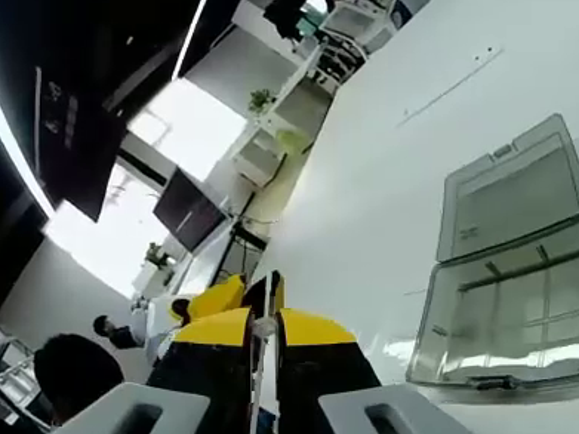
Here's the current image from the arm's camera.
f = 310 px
<question>What is the distance between the camera and the spot at pixel 393,128?
A) 0.2 metres B) 0.6 metres C) 0.4 metres D) 0.1 metres</question>
<answer>B</answer>
<question>Figure out whether the spot at pixel 341,110 or the spot at pixel 316,357 is nearer the camera.
A) the spot at pixel 341,110 B) the spot at pixel 316,357</question>
<answer>B</answer>
<question>How far is the spot at pixel 89,246 from where the picture was taken?
A) 3.7 metres B) 1.8 metres C) 8.0 metres D) 0.8 metres</question>
<answer>A</answer>
<question>Tell me which of the spot at pixel 96,77 and the spot at pixel 233,48 sits nearer to the lens.
A) the spot at pixel 233,48 B) the spot at pixel 96,77</question>
<answer>B</answer>
<question>what depth is the spot at pixel 166,285 at
A) 4.2 metres B) 2.4 metres C) 7.3 metres</question>
<answer>B</answer>
